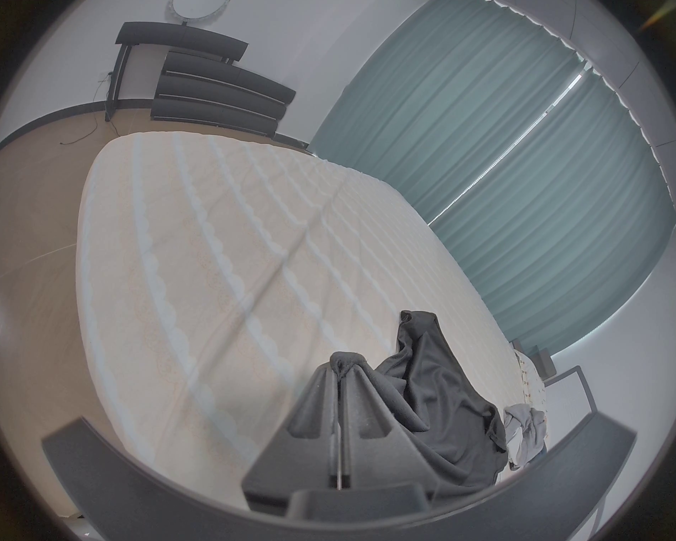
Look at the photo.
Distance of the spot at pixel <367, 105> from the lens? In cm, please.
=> 143.2
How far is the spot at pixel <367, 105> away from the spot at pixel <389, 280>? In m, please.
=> 1.960
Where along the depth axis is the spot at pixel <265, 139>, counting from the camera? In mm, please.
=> 1556
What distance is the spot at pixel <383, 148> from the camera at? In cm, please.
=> 149.9
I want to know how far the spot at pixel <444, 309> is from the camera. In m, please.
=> 0.493
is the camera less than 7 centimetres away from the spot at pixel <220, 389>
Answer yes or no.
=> No
